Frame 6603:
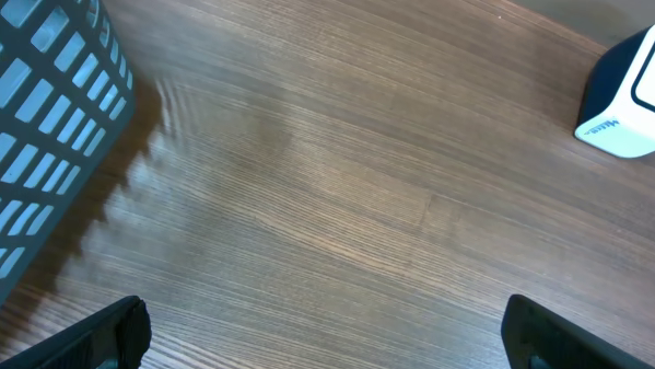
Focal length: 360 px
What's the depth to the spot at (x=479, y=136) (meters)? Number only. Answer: 0.407
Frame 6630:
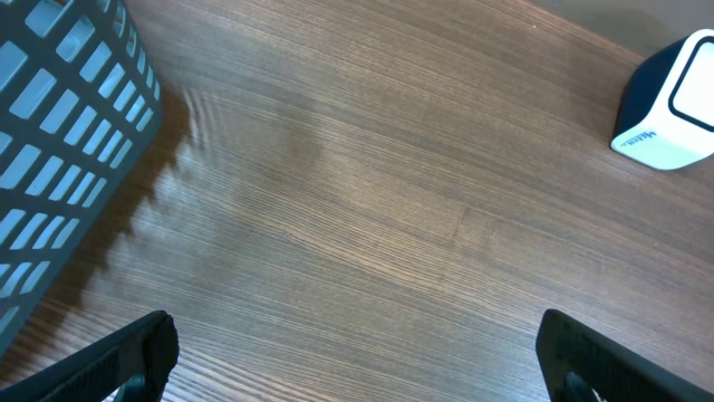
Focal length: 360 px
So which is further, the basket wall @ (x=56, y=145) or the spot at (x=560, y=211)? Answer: spot at (x=560, y=211)
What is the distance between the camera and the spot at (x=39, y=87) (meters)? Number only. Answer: 0.180
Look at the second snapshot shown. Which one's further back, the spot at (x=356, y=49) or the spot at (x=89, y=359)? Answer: spot at (x=356, y=49)
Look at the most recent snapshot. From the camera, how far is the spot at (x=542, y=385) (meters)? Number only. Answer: 0.363
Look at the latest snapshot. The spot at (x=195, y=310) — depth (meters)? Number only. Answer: 0.325
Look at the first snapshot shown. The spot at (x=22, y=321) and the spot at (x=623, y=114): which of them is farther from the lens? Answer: spot at (x=623, y=114)
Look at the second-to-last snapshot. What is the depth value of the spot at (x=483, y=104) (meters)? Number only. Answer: 0.416
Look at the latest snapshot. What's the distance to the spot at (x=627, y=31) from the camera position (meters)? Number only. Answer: 0.449
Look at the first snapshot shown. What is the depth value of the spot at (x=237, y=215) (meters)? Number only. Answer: 0.347
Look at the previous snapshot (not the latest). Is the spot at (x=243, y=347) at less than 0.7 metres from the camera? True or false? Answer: True.
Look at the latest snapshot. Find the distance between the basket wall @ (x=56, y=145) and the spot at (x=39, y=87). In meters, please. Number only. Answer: 0.042
